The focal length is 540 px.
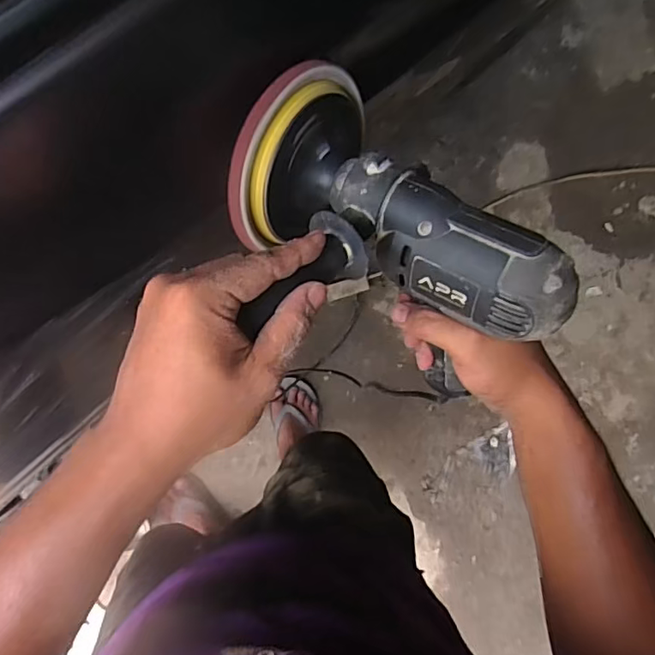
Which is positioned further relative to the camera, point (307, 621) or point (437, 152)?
point (437, 152)

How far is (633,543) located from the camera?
36.2cm

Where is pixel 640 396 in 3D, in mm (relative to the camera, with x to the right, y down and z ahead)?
(904, 199, 1568)

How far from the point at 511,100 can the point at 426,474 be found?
1037 millimetres

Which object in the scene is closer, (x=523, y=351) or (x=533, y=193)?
(x=523, y=351)

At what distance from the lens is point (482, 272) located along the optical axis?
1.096 feet

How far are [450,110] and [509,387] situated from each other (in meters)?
1.271

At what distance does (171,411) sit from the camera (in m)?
0.270

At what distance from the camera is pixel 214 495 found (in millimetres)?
1358

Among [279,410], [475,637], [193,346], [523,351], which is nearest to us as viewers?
[193,346]

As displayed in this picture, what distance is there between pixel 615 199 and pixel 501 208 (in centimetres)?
39.5

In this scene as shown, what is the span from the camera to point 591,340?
150.0 centimetres

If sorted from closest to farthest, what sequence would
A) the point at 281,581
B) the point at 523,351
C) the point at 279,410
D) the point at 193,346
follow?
the point at 193,346
the point at 523,351
the point at 281,581
the point at 279,410

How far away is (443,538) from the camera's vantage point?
1.433m

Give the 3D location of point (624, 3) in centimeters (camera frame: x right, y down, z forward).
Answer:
(84.1, -91.6, 153.9)

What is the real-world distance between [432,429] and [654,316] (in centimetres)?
71.7

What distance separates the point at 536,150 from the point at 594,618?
55.08 inches

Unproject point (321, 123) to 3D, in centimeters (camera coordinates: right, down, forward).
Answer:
(-0.4, -14.0, 37.2)

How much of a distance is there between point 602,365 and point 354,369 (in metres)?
0.701

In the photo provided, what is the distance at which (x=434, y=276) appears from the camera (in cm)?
35.1

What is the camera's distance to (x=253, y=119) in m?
0.342

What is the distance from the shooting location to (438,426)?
4.820ft

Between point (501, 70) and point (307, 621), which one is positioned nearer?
point (307, 621)
